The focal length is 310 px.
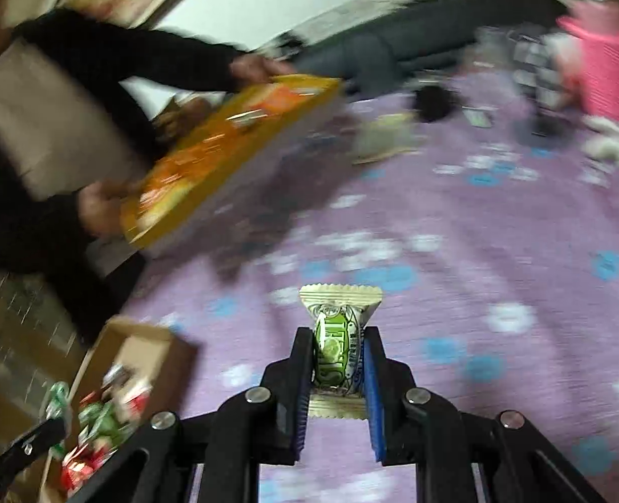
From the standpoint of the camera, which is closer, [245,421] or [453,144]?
[245,421]

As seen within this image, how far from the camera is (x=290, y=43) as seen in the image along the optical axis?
1.28m

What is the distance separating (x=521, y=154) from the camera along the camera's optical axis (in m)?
0.25

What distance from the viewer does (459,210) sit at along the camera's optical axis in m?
0.24

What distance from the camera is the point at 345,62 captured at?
1160 millimetres

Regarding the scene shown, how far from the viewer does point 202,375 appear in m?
0.27

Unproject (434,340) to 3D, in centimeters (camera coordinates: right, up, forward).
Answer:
(7.9, -5.7, 18.1)

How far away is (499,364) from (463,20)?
4.364ft

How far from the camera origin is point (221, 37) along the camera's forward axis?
4.561 feet

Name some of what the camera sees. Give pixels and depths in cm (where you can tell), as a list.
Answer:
- pink basket [610,63]
- yellow tray [236,164]: 29.5 cm
- green wrapped snack [337,346]: 10.8 cm
- purple floral cloth [513,255]: 18.6 cm
- cardboard box [146,340]: 35.8 cm

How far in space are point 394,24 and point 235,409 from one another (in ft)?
4.67

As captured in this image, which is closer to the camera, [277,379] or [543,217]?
[277,379]

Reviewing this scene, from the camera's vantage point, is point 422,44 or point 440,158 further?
point 422,44

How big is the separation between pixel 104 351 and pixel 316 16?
1.59 m

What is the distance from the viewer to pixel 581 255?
0.498 ft

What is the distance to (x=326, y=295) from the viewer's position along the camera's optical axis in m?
0.13

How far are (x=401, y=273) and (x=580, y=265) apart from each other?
13.7 cm

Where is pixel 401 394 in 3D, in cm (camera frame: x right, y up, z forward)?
(2.5, -4.0, 7.7)
